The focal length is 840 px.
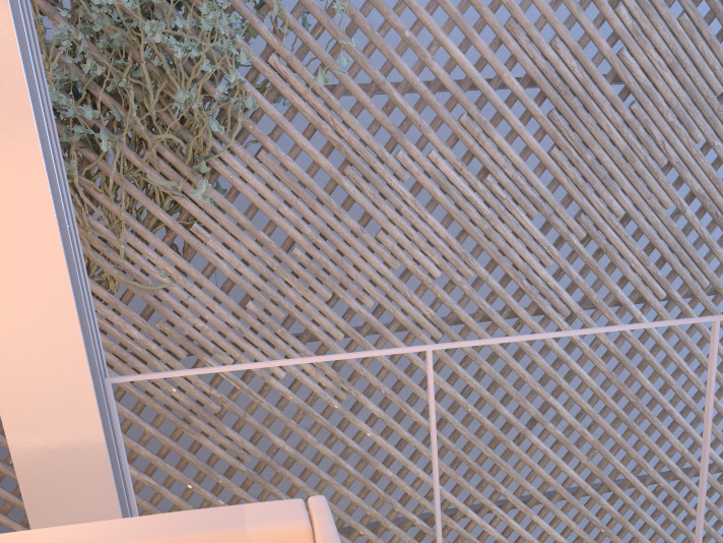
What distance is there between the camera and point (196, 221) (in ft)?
9.83

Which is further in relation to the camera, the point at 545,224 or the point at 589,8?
the point at 589,8

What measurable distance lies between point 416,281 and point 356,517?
1291mm

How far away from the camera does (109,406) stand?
1.48 meters

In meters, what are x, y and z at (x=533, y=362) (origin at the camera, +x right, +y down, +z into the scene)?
(0.68, 0.34, 3.38)

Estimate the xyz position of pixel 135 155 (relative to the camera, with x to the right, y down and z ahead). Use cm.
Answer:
(-70, -33, 292)

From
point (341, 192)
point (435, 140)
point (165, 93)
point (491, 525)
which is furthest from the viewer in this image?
point (341, 192)

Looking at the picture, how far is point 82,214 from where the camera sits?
2.88 metres

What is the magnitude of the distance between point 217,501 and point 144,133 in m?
1.20

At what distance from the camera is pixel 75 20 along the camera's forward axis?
9.54 feet

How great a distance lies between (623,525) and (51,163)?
2857 mm

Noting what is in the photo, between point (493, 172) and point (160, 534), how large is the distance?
93.7 inches

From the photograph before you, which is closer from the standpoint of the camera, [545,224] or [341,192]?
[545,224]

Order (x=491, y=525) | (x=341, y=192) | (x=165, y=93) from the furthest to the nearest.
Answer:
(x=341, y=192), (x=491, y=525), (x=165, y=93)

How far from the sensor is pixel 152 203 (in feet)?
9.64

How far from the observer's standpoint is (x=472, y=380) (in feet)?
10.7

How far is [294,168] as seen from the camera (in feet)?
10.00

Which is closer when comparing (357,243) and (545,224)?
(357,243)

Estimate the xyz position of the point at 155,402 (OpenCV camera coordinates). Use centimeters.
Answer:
(-71, 44, 296)

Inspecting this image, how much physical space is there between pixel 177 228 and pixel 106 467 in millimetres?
1640

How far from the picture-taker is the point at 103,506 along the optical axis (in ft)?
4.55

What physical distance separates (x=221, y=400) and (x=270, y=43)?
111cm

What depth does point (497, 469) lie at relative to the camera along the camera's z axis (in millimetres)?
3358
